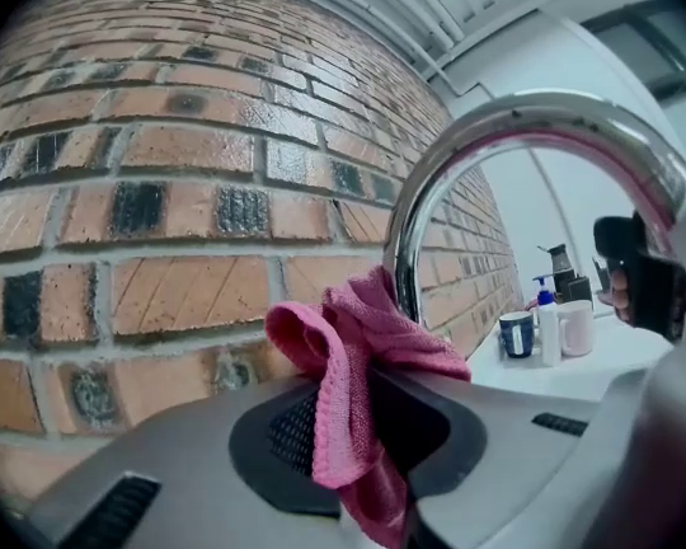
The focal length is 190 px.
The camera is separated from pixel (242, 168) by 14.3 centimeters.
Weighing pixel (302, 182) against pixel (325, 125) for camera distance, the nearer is pixel (302, 182).
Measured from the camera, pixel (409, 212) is 9.3 centimeters away.
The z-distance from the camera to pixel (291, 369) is 13.5 centimeters.
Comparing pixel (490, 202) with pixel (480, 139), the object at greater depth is pixel (490, 202).
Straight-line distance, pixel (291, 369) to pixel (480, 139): 17.6 centimeters.
